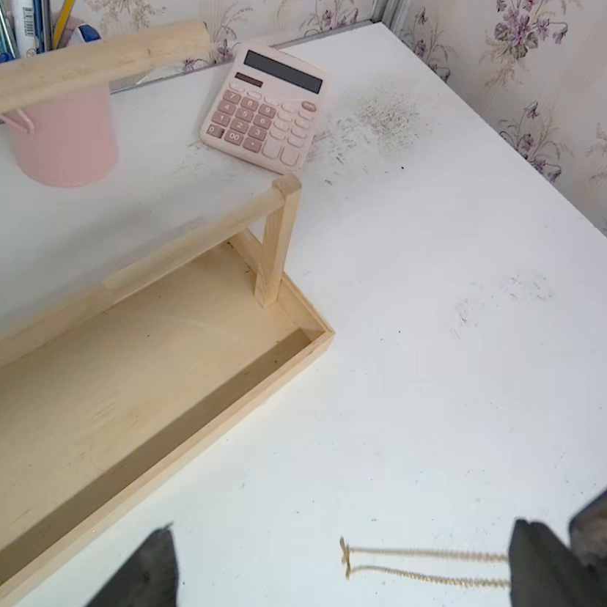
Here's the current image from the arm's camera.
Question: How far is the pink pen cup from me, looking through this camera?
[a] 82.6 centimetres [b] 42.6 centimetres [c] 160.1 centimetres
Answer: [b]

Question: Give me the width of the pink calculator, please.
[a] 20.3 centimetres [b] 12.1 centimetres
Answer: [b]

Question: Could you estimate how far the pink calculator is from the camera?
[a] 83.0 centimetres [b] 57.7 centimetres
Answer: [b]

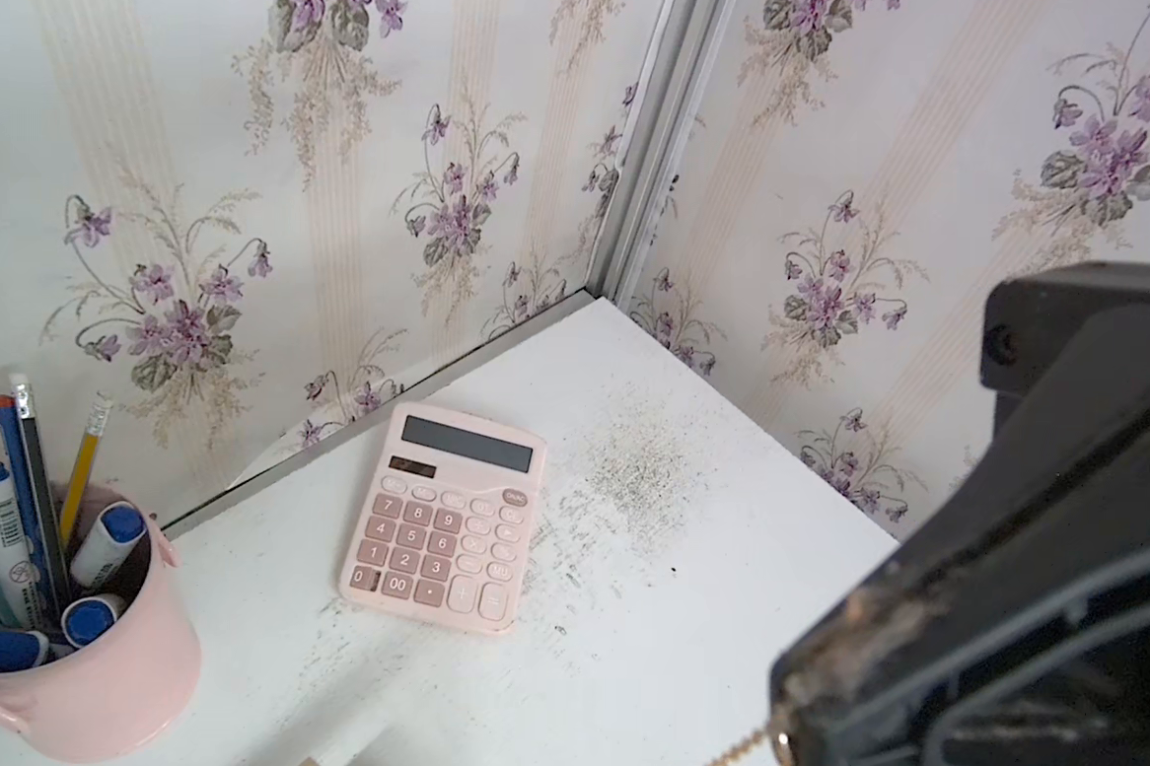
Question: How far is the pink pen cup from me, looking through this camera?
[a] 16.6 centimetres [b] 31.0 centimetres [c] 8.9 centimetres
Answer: [b]

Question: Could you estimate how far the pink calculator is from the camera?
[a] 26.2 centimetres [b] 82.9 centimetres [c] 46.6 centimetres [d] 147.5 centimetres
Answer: [c]

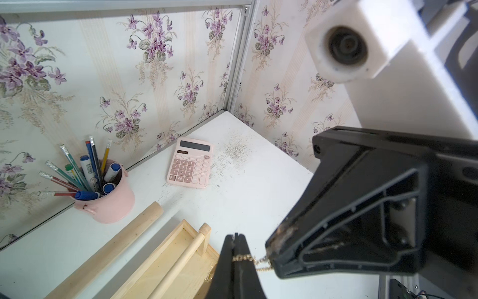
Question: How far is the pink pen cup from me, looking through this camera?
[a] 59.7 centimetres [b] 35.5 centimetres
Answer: [b]

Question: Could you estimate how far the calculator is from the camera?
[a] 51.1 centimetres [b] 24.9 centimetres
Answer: [a]

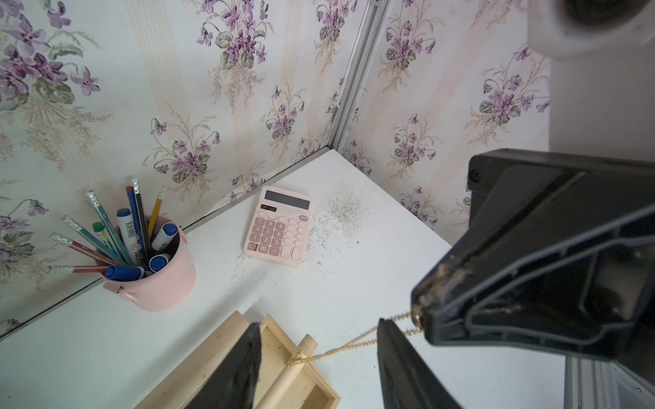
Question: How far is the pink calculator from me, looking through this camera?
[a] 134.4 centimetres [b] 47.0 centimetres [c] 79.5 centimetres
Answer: [b]

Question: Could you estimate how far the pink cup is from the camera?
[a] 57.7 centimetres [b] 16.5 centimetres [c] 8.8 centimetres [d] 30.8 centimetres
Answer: [d]

